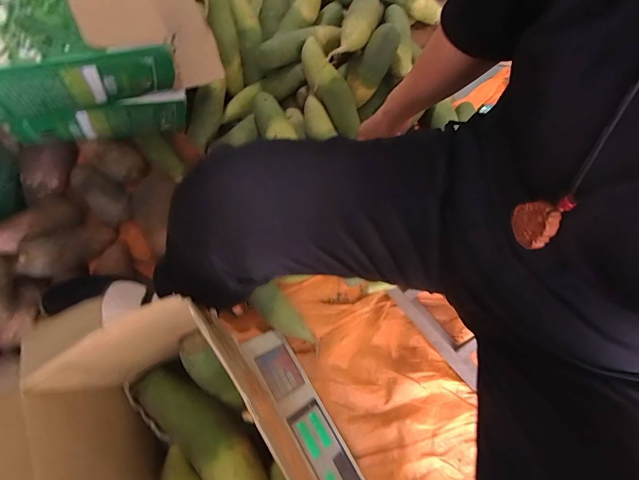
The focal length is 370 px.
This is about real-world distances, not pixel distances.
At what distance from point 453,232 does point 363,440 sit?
42.2 centimetres

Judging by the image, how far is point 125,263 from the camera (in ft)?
2.228

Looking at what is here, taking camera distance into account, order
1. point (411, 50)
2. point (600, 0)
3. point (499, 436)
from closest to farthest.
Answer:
point (600, 0), point (499, 436), point (411, 50)

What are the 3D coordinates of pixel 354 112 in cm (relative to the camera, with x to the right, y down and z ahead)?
(7.4, -25.8, 75.0)

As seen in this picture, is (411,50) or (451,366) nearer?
(451,366)

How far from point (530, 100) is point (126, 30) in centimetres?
90.3

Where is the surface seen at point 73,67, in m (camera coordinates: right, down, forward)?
(-0.298, -0.211, 0.477)

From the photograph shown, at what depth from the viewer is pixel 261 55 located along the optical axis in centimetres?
73.3

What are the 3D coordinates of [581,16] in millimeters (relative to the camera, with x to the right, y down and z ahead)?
(146, -124, 197)

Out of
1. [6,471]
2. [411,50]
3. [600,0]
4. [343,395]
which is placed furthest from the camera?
[411,50]

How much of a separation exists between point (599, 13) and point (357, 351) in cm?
58.8

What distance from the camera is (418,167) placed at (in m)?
0.393

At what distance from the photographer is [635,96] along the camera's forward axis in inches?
7.00

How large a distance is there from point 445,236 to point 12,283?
0.645 m

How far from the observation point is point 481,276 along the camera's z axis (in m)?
0.370

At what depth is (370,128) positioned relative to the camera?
593 millimetres

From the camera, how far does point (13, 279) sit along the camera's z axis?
616 millimetres

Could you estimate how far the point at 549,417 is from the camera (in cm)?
38.9

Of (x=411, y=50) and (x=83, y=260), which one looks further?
(x=411, y=50)

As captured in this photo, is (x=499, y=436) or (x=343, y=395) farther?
(x=343, y=395)

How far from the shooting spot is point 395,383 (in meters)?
0.644

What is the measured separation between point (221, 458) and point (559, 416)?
0.373 metres

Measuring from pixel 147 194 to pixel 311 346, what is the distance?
404 mm
